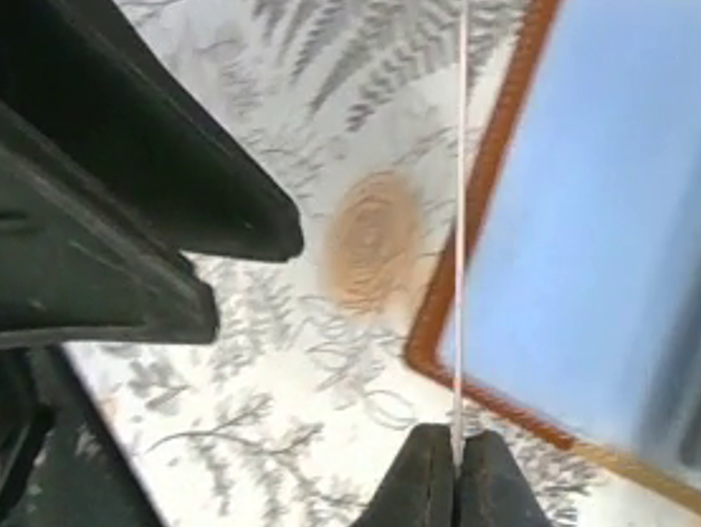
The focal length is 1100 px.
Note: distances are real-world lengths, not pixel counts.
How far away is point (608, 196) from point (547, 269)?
21mm

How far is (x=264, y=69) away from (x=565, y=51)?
143 millimetres

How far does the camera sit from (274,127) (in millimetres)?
350

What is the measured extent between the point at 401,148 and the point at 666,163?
98mm

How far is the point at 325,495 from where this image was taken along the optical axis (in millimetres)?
289

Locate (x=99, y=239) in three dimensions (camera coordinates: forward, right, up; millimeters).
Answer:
(197, -43, 4)

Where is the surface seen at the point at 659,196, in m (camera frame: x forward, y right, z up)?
(0.215, 0.062, 0.013)

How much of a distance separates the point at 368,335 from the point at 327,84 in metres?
0.085

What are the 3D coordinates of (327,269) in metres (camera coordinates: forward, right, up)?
(0.312, -0.006, -0.002)

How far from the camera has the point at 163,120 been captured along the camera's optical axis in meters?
0.225

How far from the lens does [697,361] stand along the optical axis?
7.84 inches

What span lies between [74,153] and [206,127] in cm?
3.3

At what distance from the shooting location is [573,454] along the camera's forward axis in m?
0.226

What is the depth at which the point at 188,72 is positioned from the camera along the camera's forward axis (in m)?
0.404

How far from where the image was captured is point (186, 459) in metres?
0.344

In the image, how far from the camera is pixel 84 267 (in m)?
0.202

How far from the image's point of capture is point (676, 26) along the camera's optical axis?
8.70 inches

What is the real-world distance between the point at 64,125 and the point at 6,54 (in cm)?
1.8
